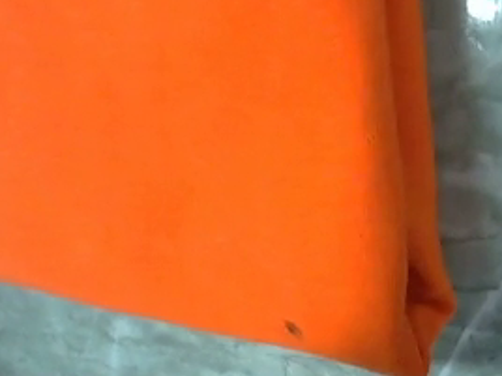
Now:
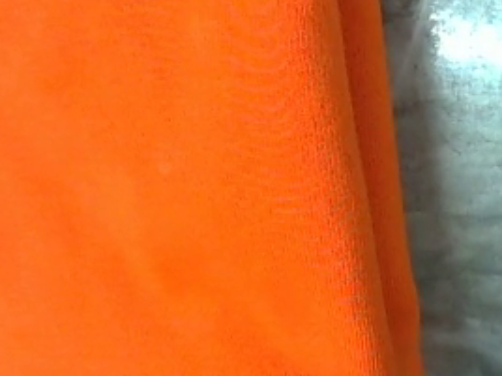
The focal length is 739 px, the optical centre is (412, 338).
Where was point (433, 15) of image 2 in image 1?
out of view
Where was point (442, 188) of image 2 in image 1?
[460, 0]
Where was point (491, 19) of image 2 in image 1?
out of view
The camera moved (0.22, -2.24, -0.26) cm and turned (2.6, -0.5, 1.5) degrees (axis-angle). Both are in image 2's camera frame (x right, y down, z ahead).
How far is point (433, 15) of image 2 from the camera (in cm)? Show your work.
Match in image 1: out of view, so can't triangulate
Estimated depth: about 9.8 cm
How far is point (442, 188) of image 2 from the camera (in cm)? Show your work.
Match in image 1: (460, 0)
Lens distortion: small
Corrected for the turn = (460, 0) rotated by (-2.6, 0.5, -1.5) degrees = (457, 38)
Shift in y = 38 - 188 = -150 px
Pixels from centre = 38 - 338 = -300 px
Depth = (focal length * move down - pixels from centre * move ahead) / shift = (739 * (-2.24) - (-300) * (-0.26)) / (-150) = (-1655.36 - 78) / (-150) = -1733.36 / (-150) = 11.6 cm
